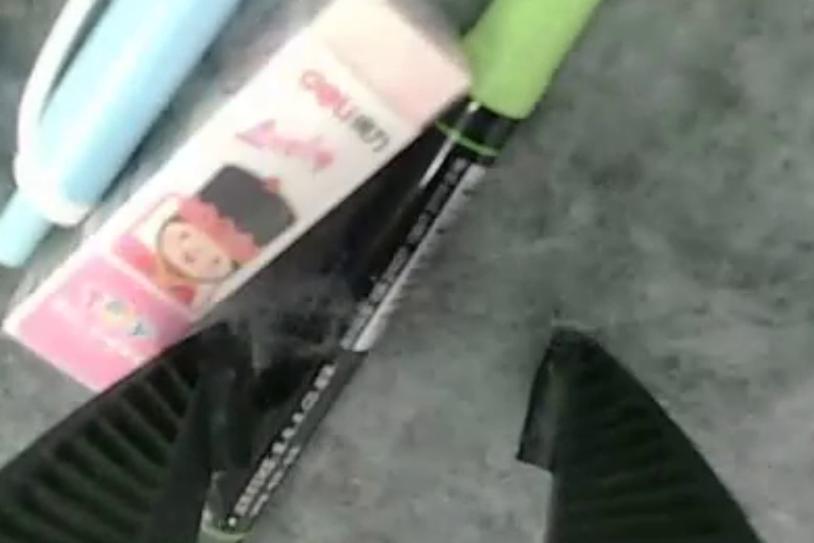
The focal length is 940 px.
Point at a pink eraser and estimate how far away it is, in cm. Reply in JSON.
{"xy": [359, 75], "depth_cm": 9.7}
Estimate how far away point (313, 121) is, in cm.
10.0
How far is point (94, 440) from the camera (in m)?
0.103
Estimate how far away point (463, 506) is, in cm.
14.2
